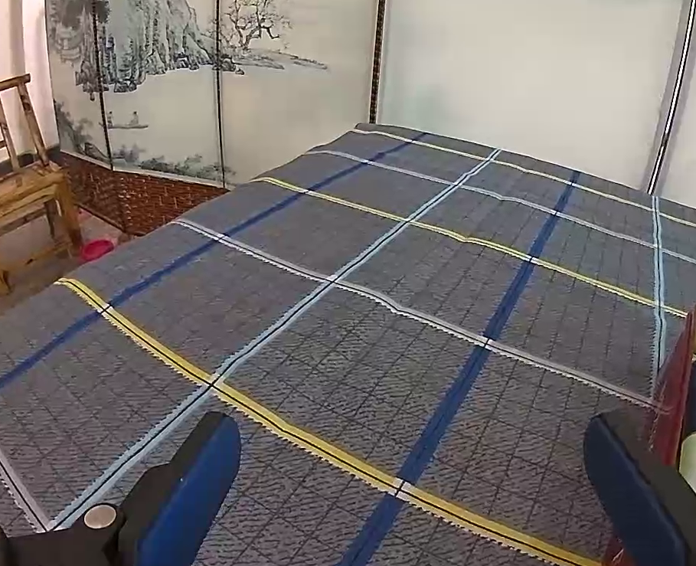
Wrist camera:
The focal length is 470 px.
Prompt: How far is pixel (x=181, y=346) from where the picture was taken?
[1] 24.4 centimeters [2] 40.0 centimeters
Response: 1

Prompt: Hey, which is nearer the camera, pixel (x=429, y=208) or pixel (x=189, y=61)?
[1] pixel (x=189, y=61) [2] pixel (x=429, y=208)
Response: 2

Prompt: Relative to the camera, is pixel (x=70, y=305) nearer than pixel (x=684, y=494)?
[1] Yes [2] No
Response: 2

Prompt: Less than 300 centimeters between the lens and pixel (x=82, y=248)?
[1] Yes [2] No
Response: 1

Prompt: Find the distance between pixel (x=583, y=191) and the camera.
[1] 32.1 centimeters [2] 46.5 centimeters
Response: 2

